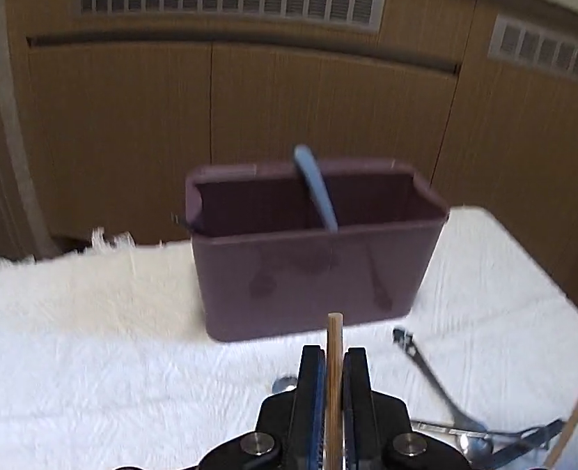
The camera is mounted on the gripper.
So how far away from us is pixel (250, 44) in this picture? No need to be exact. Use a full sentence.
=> The estimated depth of pixel (250, 44) from the camera is 72 centimetres.
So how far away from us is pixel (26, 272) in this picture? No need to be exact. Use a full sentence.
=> The estimated depth of pixel (26, 272) from the camera is 38 centimetres.
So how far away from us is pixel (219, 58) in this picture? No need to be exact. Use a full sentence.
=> The estimated depth of pixel (219, 58) from the camera is 74 centimetres.
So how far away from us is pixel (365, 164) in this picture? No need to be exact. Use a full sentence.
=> The estimated depth of pixel (365, 164) from the camera is 36 centimetres.
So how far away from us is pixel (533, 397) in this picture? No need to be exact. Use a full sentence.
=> The estimated depth of pixel (533, 397) from the camera is 30 centimetres.
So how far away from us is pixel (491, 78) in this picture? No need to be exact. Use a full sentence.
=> The estimated depth of pixel (491, 78) from the camera is 67 centimetres.
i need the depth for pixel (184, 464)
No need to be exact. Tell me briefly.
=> The picture puts pixel (184, 464) at a depth of 25 centimetres.
